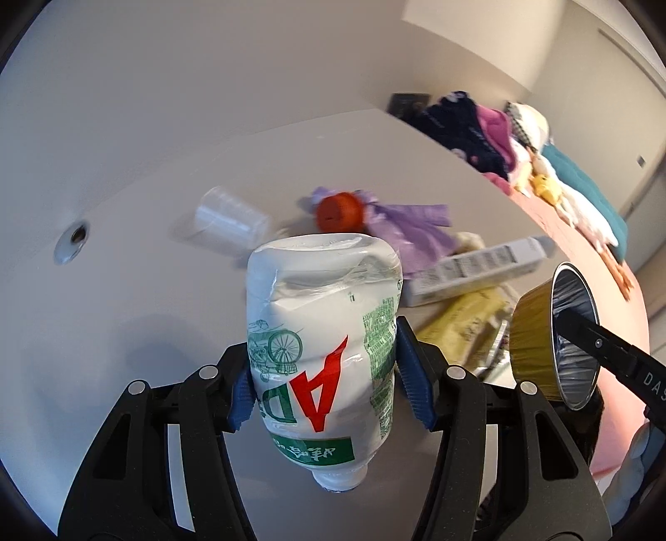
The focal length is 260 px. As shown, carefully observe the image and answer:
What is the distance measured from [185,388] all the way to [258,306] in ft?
0.123

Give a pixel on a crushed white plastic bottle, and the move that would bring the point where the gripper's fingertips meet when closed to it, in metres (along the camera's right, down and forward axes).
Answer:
(320, 333), offset (-0.004, -0.013, -0.051)

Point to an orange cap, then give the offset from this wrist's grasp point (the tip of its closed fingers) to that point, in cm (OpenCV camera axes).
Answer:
(339,212), offset (0.5, -8.1, 9.1)

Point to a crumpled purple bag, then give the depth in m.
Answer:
(411,224), 0.237 m

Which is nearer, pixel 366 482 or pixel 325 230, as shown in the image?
pixel 366 482

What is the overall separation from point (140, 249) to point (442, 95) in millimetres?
840

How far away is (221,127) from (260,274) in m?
0.322

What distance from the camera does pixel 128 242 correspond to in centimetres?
20.7

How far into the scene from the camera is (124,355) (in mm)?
149

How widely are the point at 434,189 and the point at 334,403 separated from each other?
0.333m

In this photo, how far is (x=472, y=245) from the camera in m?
0.244

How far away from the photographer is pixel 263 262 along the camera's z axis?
8.3cm

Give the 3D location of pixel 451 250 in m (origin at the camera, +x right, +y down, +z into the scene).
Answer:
(0.105, -0.013, 0.213)

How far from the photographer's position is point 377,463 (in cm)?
14.1

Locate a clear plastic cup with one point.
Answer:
(229, 220)

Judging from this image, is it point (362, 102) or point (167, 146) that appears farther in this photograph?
point (362, 102)

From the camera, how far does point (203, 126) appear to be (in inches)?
10.97

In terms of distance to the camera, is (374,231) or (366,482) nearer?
(366,482)

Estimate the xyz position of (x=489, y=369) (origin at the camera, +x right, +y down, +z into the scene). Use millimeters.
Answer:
(135, 91, 179)

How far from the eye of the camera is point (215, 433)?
5.1 cm

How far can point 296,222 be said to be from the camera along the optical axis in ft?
0.840
